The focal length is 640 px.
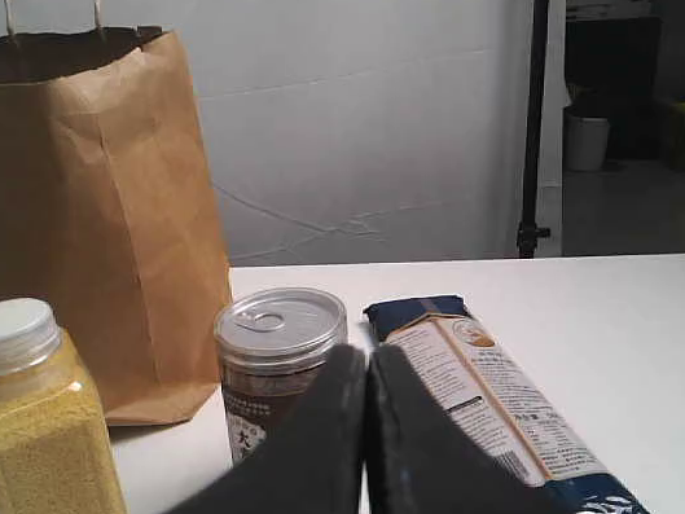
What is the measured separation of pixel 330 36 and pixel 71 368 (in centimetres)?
72.7

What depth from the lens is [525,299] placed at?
63.5cm

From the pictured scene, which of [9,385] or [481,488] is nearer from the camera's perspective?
[481,488]

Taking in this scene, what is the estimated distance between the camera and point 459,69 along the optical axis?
0.946m

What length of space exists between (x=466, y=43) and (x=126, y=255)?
2.248 ft

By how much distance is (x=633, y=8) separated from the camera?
386.4 cm

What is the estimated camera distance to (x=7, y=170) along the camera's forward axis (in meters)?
0.354

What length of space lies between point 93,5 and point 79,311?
649mm

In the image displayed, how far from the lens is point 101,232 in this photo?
1.302 feet

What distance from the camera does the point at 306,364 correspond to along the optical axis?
1.136ft

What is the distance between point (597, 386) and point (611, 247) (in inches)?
95.24

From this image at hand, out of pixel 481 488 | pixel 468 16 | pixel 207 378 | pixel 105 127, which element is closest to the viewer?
pixel 481 488

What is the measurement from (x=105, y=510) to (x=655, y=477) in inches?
12.92

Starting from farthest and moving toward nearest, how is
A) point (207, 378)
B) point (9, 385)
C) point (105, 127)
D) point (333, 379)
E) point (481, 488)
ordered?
point (207, 378) > point (105, 127) > point (9, 385) > point (333, 379) > point (481, 488)

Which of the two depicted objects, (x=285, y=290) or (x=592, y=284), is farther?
(x=592, y=284)

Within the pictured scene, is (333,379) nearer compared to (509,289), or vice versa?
(333,379)

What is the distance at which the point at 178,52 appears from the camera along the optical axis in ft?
1.447

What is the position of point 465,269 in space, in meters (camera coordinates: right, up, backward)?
(0.137, -0.014, -0.707)

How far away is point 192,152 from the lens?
1.537ft

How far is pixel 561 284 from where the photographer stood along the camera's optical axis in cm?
66.4

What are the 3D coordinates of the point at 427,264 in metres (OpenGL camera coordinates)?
(0.098, -0.009, -0.728)

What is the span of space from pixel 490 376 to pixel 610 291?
22.8cm

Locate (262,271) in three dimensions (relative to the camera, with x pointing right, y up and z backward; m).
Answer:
(-0.093, -0.016, -0.738)
